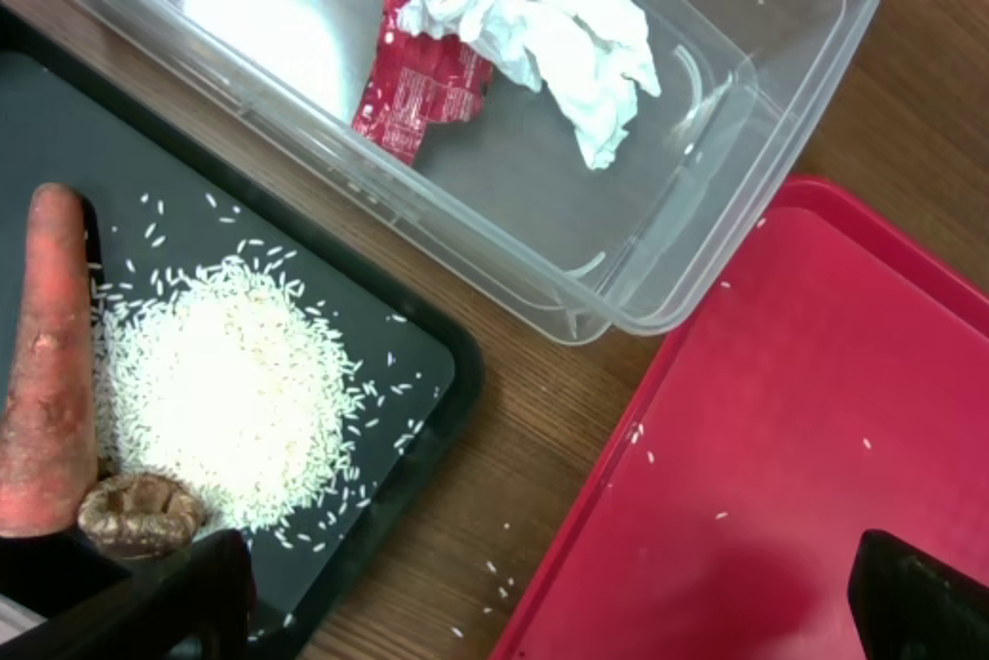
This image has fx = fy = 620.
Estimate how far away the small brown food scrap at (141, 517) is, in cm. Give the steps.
Actual span ≈ 3.4 cm
Opposite edges: (141, 474), (141, 556)
Span in pixels = 556 - 474 = 82 px
Depth = focal length × actual span / span in pixels = 620 × 3.4 / 82 = 25.7 cm
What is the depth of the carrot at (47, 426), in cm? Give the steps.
Actual span ≈ 12.5 cm
Opposite edges: (27, 535), (83, 234)
Span in pixels = √((83 - 27)² + (535 - 234)²) = 306 px
Depth = focal length × actual span / span in pixels = 620 × 12.5 / 306 = 25.3 cm
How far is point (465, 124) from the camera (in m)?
0.306
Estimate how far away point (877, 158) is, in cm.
36.4
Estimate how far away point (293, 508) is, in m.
0.291
